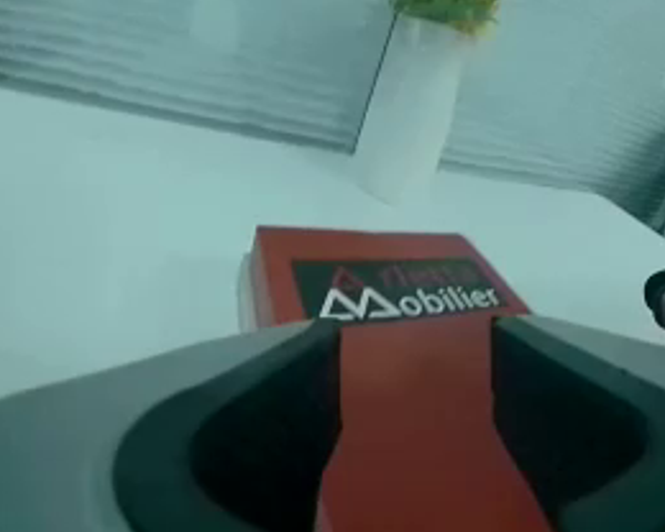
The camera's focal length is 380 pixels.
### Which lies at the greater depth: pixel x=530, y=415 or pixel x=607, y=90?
Pixel x=607, y=90.

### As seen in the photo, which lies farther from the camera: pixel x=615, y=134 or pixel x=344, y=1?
Pixel x=615, y=134.

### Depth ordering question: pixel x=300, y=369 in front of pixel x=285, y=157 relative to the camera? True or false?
True.

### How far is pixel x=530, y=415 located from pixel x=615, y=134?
~37.5 inches.

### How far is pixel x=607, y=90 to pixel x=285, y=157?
~28.0 inches.

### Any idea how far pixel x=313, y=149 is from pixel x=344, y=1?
~9.0 inches.

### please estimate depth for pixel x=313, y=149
~22.6 inches.

